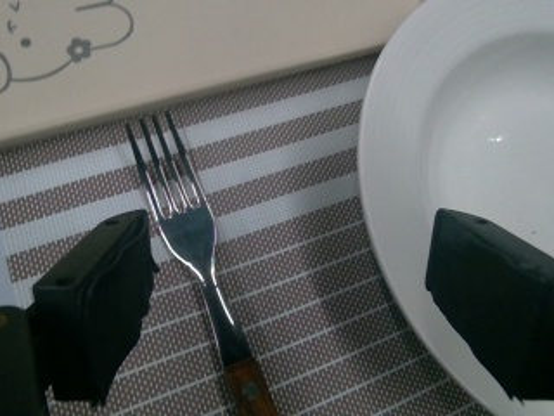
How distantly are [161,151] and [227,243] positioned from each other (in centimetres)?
5.1

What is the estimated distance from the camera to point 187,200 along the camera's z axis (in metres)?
0.164

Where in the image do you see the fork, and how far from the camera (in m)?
(187, 226), 0.161 m

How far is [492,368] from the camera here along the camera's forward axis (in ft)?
0.262

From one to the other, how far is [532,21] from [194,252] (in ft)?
0.627

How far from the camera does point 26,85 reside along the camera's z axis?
163mm

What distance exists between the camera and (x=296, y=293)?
164mm

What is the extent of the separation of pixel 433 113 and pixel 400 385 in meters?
0.119

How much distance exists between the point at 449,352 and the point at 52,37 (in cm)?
21.4

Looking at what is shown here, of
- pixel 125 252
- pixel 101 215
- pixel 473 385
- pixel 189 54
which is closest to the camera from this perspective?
pixel 125 252

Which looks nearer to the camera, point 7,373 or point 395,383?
point 7,373

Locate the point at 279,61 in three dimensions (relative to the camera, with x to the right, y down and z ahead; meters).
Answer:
(0.001, -0.073, 0.187)

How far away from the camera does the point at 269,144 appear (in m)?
0.179

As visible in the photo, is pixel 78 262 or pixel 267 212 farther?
pixel 267 212

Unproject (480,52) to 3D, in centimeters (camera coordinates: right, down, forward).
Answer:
(9.4, -7.2, 17.9)

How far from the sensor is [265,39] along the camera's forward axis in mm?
189

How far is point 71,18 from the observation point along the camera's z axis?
17.4 centimetres

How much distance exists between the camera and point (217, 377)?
0.151 m
